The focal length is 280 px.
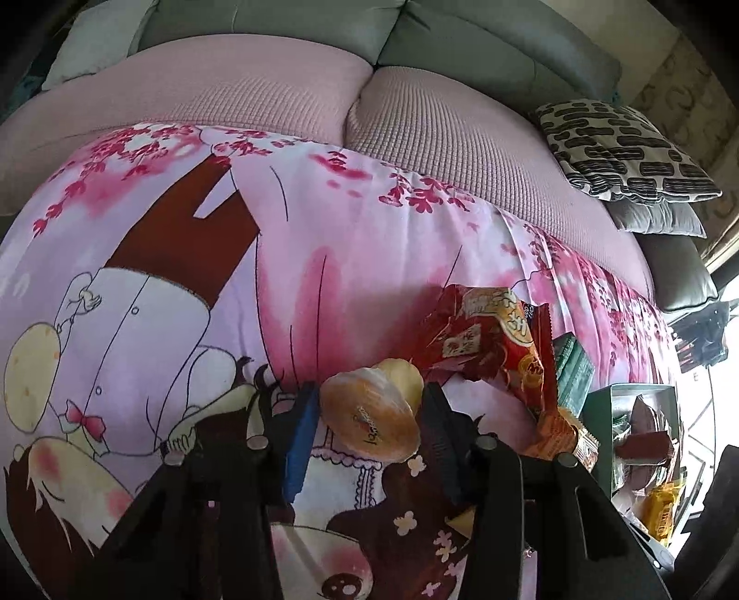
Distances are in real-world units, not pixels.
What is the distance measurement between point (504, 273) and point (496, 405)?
10.5 cm

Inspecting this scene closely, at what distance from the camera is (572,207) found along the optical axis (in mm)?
323

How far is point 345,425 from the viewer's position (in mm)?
111

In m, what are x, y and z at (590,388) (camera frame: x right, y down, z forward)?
(0.195, 0.062, 0.188)

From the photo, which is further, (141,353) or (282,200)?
(282,200)

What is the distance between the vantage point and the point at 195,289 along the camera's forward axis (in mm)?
119

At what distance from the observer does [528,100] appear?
51.0 centimetres

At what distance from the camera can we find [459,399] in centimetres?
14.7

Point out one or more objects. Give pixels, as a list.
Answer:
- clear-wrapped golden shell-shaped cake (369, 423)

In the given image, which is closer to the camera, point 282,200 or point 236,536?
point 236,536

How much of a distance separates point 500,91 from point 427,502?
0.86 meters

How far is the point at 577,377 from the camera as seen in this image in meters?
0.15

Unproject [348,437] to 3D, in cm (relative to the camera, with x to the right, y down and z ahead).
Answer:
(-0.8, 5.1, 11.3)

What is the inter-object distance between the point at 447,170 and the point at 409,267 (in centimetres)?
16.8

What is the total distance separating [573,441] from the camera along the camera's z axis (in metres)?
0.10

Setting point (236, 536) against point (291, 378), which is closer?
point (236, 536)

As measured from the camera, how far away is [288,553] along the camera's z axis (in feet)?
0.29

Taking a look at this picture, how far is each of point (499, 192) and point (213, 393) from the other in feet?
1.06
